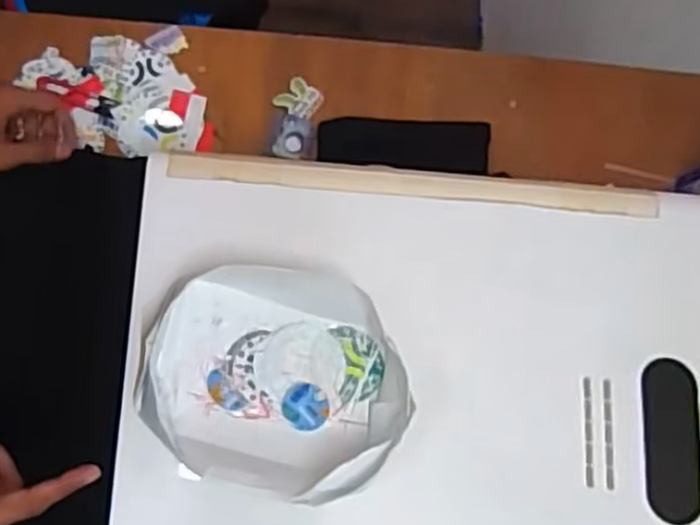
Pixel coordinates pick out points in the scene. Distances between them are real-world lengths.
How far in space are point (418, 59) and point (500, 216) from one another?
27.5 centimetres

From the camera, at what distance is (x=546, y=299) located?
656mm

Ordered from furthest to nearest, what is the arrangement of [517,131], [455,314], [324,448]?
1. [517,131]
2. [455,314]
3. [324,448]

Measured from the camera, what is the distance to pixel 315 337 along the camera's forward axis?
597 millimetres

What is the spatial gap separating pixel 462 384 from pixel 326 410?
0.111 metres

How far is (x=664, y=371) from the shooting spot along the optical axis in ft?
2.180

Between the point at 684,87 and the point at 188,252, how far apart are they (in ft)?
2.025

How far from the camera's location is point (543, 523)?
620 millimetres

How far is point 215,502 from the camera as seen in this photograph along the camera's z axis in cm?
55.5

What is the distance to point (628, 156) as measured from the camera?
92.9 cm

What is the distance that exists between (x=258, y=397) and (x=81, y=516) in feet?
0.702

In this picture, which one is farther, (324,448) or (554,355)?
(554,355)

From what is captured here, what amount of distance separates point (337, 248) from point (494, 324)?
0.137m

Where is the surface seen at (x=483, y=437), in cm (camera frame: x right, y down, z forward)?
(9.4, 13.5, 62.1)

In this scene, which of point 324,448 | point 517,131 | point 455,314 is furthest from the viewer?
point 517,131

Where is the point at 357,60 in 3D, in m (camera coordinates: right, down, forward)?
(0.002, -0.221, 0.834)

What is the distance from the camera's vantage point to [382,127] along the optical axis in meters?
0.811

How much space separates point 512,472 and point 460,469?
0.129 feet

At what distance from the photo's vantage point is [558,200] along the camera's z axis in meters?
0.675

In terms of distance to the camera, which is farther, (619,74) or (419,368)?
(619,74)

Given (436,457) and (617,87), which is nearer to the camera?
(436,457)

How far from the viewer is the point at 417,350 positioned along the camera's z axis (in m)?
0.620

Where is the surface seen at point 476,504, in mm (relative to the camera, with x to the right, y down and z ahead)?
(88, 183, 610)
